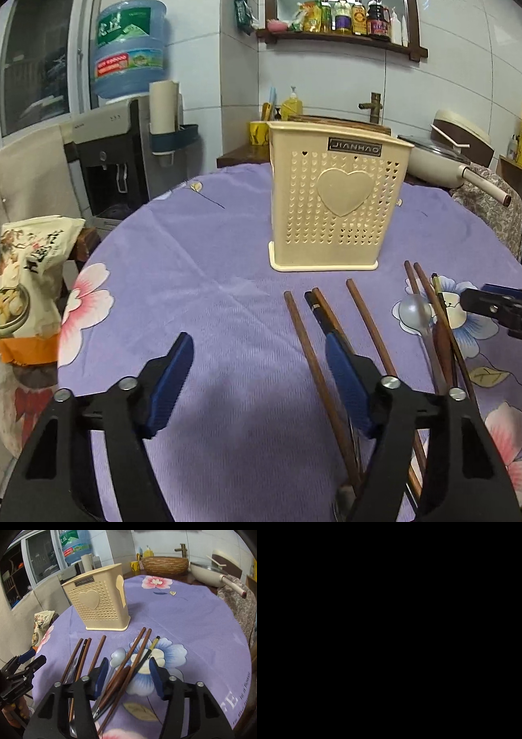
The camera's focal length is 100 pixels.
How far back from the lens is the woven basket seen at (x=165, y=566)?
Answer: About 493mm
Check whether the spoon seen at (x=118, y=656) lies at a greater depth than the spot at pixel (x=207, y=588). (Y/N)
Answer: N
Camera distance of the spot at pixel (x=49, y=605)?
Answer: About 734mm
